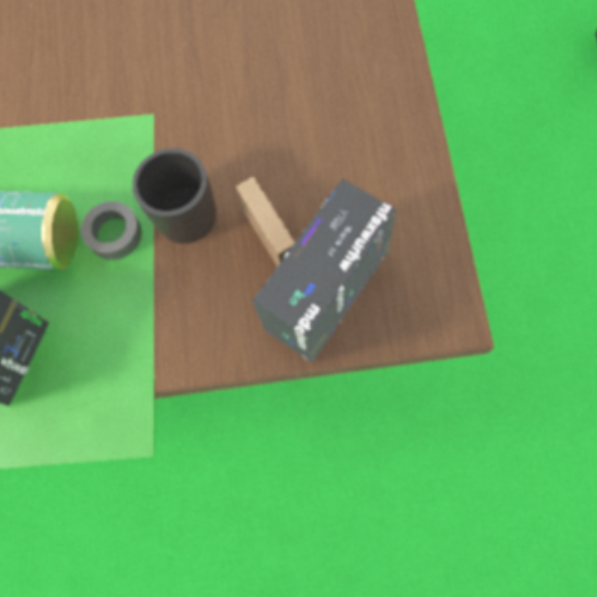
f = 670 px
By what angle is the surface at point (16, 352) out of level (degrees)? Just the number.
90
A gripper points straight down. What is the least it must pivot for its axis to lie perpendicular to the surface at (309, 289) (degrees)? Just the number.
0
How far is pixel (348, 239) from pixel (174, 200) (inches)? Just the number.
8
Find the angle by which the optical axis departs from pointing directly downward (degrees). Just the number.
17
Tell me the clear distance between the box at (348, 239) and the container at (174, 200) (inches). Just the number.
4
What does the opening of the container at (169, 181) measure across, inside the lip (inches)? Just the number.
2
